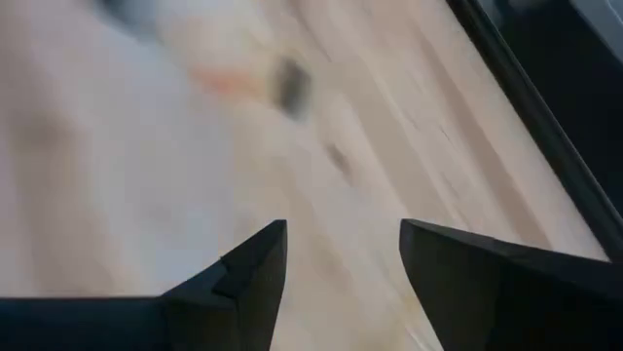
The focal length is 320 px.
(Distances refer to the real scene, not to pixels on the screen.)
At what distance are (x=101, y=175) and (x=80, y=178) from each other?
0.065 feet

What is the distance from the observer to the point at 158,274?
0.294m

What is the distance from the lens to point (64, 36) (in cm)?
33.8

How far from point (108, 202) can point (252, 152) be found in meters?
0.147

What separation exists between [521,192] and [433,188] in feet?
0.340

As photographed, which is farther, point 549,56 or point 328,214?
point 549,56

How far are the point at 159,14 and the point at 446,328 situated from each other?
1.350ft

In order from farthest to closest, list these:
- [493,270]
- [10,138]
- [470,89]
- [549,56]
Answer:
[549,56] → [470,89] → [10,138] → [493,270]

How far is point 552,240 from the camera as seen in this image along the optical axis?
0.342 meters

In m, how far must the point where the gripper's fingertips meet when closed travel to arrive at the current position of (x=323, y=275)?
0.214

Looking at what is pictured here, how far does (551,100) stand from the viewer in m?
0.451

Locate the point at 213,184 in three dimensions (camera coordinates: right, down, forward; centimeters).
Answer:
(-10.0, 0.7, 31.8)

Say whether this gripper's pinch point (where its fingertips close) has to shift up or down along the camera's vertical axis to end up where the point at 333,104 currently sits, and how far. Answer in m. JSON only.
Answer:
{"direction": "up", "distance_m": 0.099}

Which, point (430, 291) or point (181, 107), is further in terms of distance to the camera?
point (181, 107)

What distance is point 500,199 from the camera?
0.347 metres

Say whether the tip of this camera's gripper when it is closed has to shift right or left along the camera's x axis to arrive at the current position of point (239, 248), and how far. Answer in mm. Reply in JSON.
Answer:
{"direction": "left", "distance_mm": 29}

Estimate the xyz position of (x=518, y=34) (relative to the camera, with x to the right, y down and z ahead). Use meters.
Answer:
(0.319, -0.222, 0.486)

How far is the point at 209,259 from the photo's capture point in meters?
0.301

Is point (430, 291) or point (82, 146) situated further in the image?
point (82, 146)

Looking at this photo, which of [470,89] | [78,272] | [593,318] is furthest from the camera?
[470,89]

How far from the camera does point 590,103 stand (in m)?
0.457

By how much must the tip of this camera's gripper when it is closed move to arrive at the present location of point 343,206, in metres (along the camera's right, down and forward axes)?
(0.020, 0.011, 0.217)

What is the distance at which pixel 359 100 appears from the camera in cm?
35.6

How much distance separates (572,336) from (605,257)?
41.8 cm

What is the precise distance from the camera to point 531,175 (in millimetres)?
358

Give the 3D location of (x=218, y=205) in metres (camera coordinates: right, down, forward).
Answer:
(-0.094, 0.027, 0.314)

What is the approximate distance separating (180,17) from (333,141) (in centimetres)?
22.6
